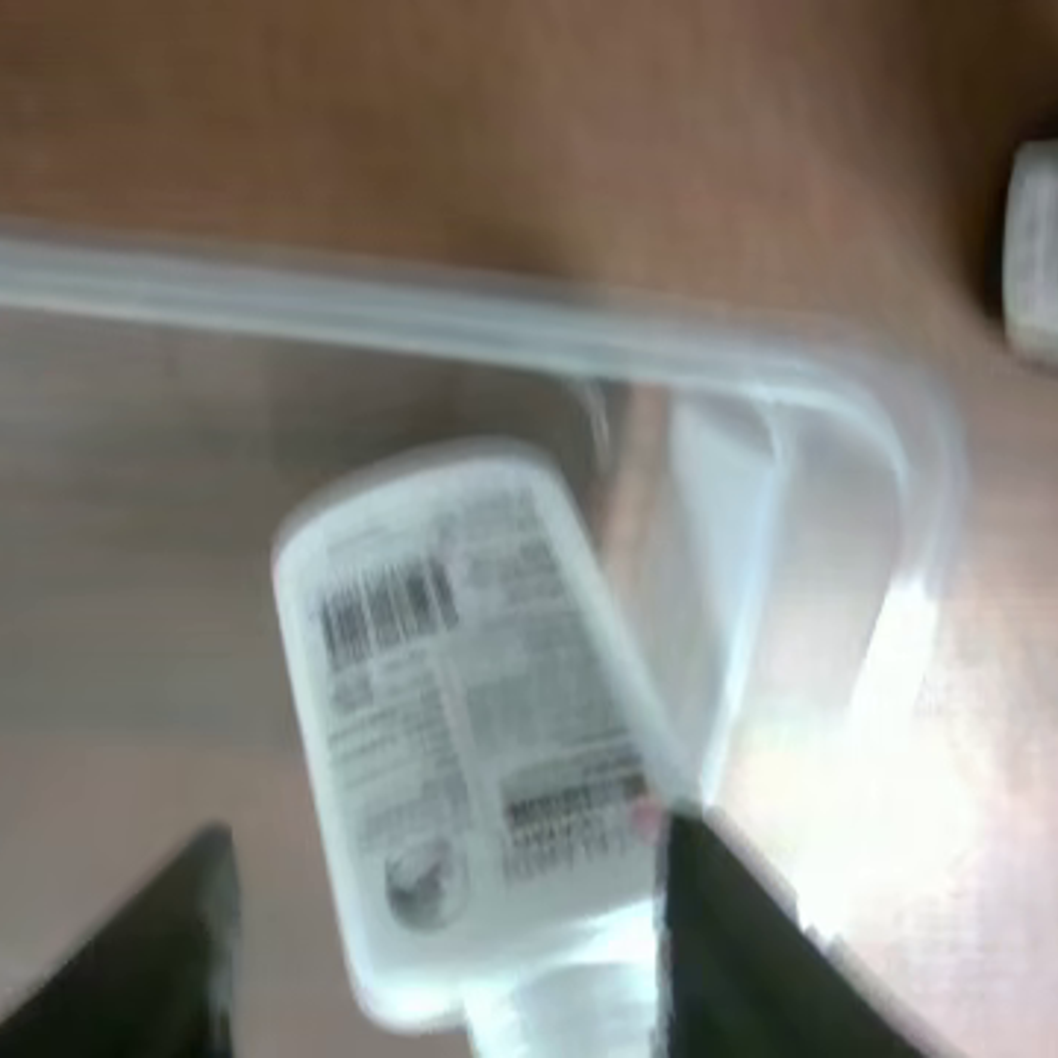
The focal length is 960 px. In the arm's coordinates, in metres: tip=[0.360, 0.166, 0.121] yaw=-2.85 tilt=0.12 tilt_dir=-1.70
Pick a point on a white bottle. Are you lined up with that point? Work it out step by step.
White bottle: at (495, 780)
Where the gripper would land: (391, 577)
Offset right in the picture ≈ 0.016 m
Offset up in the picture ≈ -0.021 m
Picture right, in the arm's axes = (cos(yaw), sin(yaw)) = (cos(-2.85), sin(-2.85)) = (-0.958, -0.287)
Picture up, in the arm's axes = (-sin(yaw), cos(yaw)) = (0.287, -0.958)
Move = offset right × picture right + offset up × picture up = 0.016 × (-0.958, -0.287) + (-0.021) × (0.287, -0.958) = (-0.021, 0.016) m
Goal = tip + move = (0.360, 0.166) + (-0.021, 0.016) = (0.339, 0.182) m
Distance to move = √((-0.021)² + 0.016²) = 0.026 m
Lined up (within 0.02 m)? 0.026 ≥ 0.02, so no
